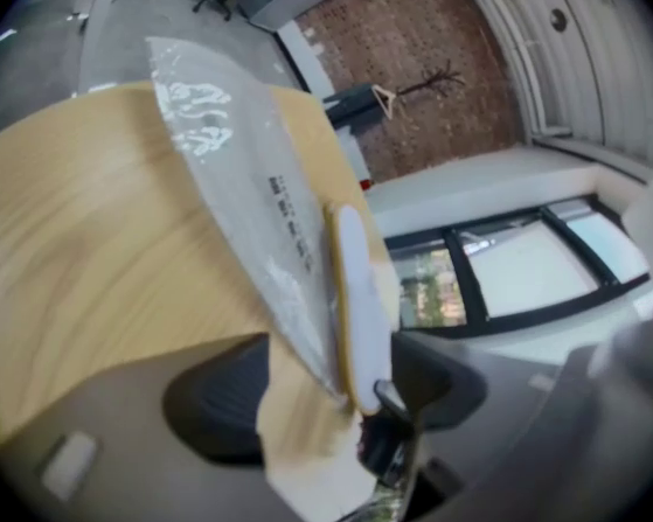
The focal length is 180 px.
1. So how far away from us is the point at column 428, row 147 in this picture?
Approx. 5.5 feet.
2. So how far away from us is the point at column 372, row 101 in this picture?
Approx. 4.5 feet.
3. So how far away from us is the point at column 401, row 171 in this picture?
Approx. 6.5 feet.
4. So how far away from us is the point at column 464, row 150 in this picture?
Approx. 5.0 feet.
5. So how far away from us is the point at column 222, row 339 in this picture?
Approx. 0.3 feet.
